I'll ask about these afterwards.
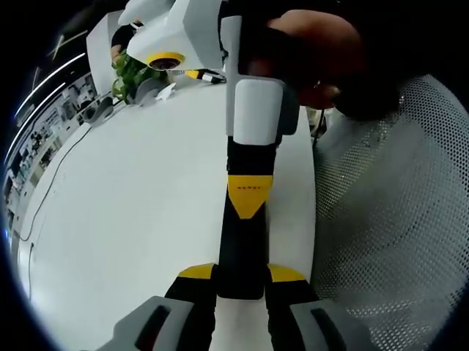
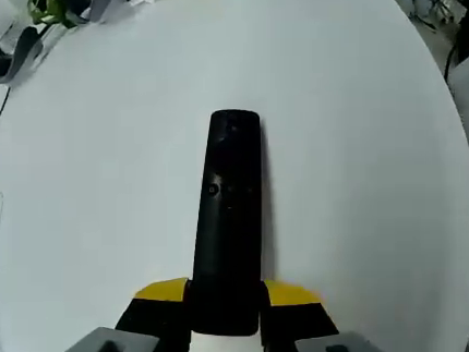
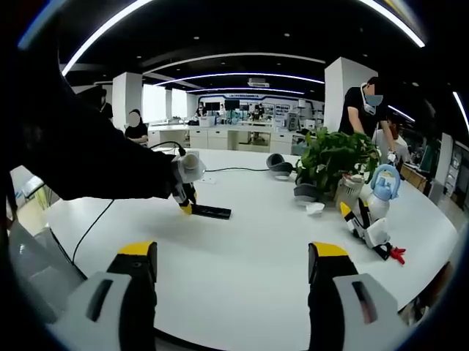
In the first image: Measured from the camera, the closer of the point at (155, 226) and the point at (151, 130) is the point at (155, 226).
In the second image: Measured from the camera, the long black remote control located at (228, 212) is 12 centimetres away.
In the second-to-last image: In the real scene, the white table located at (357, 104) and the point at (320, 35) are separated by 10 centimetres, point to point.
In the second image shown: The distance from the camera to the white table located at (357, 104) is 17 centimetres.
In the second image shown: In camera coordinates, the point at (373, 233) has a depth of 13 centimetres.
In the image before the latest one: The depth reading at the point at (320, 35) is 20 centimetres.
